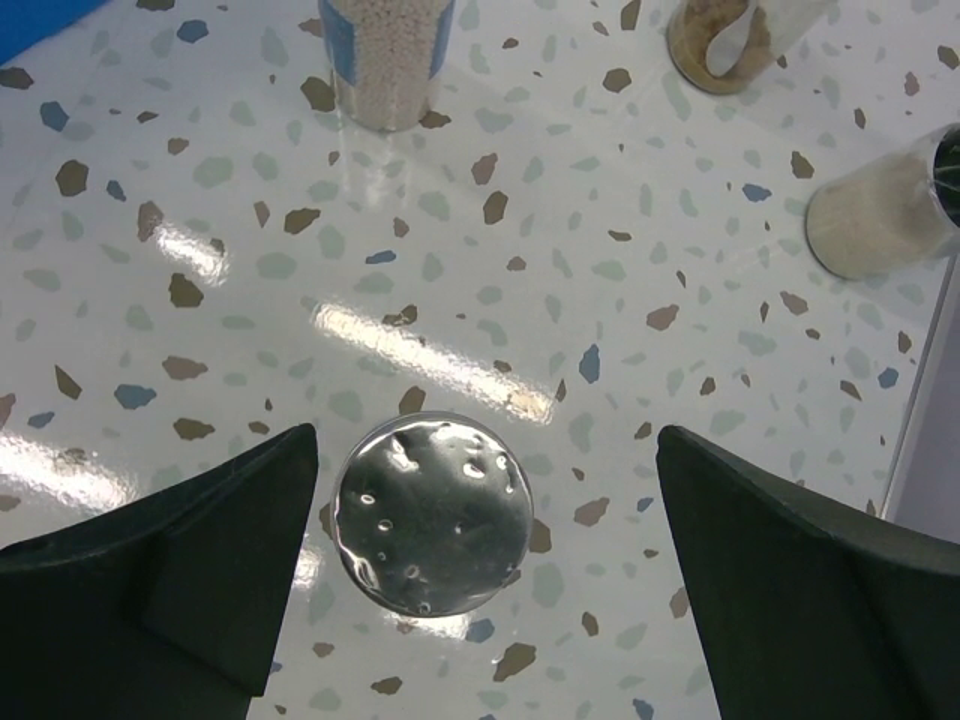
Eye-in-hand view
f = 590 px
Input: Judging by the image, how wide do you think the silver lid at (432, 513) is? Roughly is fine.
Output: 6 cm
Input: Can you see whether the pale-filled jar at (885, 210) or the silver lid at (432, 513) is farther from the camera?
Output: The pale-filled jar
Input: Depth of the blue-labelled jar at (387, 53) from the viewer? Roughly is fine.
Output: 25 cm
